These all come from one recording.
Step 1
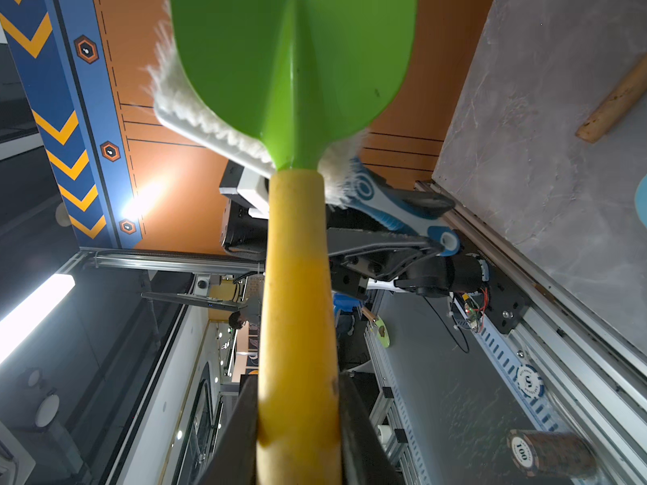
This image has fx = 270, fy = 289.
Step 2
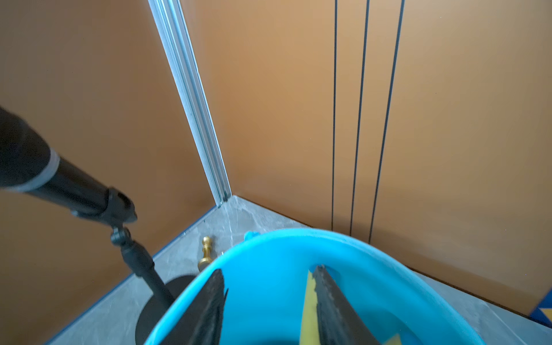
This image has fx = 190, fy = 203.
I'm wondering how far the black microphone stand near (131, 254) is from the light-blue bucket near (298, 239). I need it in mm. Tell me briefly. Just about 207 mm.
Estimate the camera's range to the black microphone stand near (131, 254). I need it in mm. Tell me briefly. 239 mm.
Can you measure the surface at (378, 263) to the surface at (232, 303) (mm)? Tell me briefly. About 132 mm, straight-line.
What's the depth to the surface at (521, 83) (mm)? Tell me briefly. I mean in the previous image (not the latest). Depth: 444 mm.
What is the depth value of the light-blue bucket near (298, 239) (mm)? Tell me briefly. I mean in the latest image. Around 189 mm.
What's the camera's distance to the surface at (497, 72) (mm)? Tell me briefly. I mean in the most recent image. That's 191 mm.
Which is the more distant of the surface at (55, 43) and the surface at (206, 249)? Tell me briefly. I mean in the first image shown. The more distant is the surface at (206, 249).
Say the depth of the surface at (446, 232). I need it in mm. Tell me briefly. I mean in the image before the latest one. It's 174 mm away.
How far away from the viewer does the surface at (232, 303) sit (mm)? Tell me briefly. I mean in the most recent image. It's 177 mm away.
